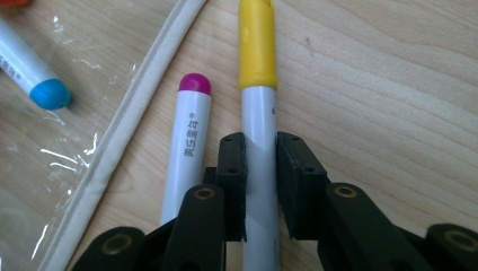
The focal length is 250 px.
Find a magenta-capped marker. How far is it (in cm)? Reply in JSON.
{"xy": [192, 130], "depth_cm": 10.3}
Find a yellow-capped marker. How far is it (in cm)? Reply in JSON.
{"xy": [257, 51], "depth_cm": 9.1}
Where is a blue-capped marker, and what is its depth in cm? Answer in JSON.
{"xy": [34, 73], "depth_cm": 10.9}
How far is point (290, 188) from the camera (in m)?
0.073
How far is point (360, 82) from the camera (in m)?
0.111
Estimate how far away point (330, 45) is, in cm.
11.4
